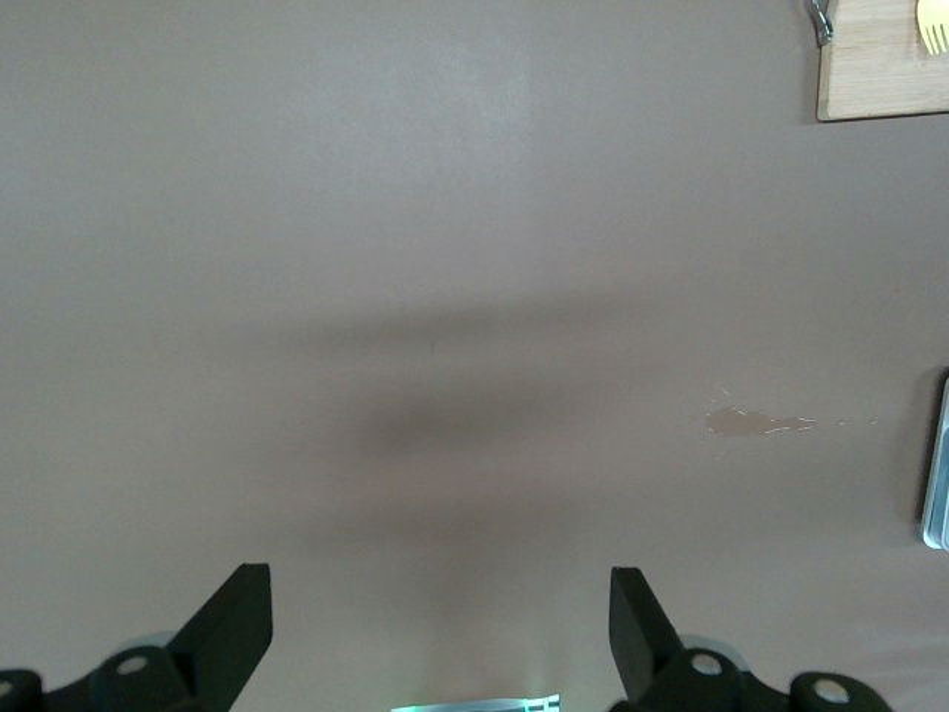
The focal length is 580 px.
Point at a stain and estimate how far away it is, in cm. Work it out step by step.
Position in the image: (730, 422)
Endpoints: (706, 421), (814, 421)
Size in pixels = 814 − 706 = 108 px
Actual size ≈ 11.4 cm
Distance from the camera = focal length × actual size ÷ size in pixels = 580 × 11.4 ÷ 108 = 61.2 cm
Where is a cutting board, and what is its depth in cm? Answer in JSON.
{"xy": [878, 70], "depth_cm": 48.7}
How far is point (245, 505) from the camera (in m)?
0.58
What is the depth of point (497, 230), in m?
0.51
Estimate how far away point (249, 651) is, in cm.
13.9
